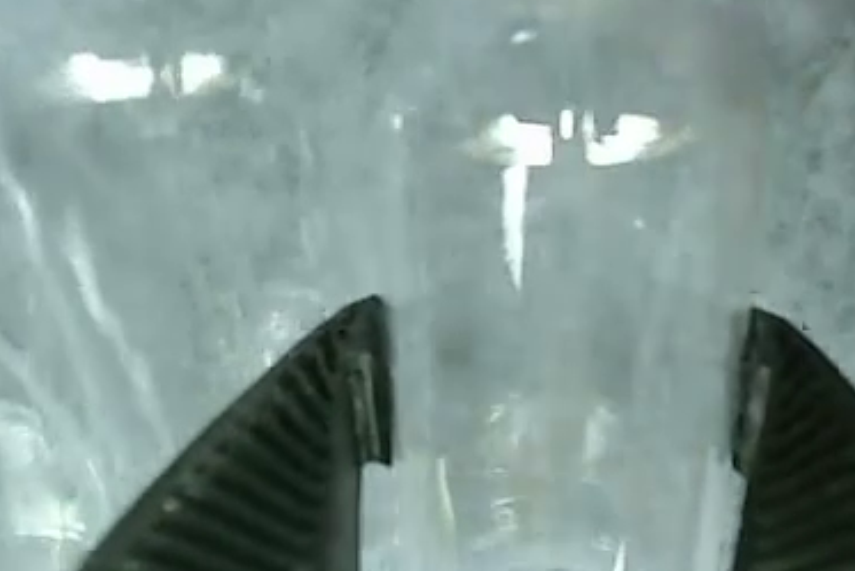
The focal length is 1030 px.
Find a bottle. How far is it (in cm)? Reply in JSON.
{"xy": [574, 113], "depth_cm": 13.4}
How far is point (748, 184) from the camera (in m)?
0.144
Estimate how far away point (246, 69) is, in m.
0.140
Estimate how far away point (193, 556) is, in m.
0.084
